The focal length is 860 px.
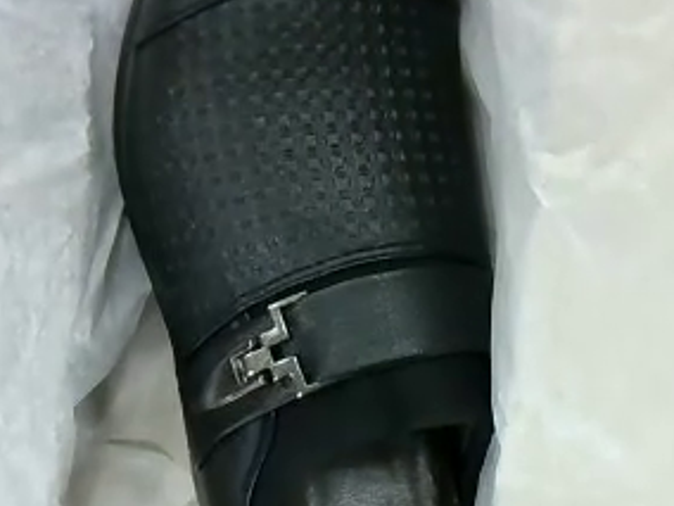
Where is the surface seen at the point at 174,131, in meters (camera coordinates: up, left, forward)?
(0.033, 0.044, 0.229)

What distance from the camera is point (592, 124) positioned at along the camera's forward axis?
181 mm

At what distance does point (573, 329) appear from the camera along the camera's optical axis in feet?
0.629

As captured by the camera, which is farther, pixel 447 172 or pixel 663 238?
pixel 447 172

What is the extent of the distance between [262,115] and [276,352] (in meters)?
0.062

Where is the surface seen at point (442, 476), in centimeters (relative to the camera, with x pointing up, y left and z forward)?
(-6.0, -2.8, 22.7)

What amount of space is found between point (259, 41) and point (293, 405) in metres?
0.094

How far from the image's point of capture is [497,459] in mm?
205

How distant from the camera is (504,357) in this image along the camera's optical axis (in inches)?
7.78

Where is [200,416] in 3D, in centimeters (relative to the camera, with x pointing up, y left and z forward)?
(-4.6, 3.9, 24.2)

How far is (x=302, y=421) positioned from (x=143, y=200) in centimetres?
7.7

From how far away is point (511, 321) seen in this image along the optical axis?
192 millimetres

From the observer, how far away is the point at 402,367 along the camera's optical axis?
0.216 metres

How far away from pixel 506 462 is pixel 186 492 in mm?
172

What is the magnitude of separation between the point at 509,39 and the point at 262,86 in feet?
0.233

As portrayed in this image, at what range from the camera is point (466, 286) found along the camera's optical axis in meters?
0.223

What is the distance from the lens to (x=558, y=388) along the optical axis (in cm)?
19.4

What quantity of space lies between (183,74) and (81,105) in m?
0.034

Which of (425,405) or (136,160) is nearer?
(425,405)

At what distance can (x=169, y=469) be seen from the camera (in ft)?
1.071
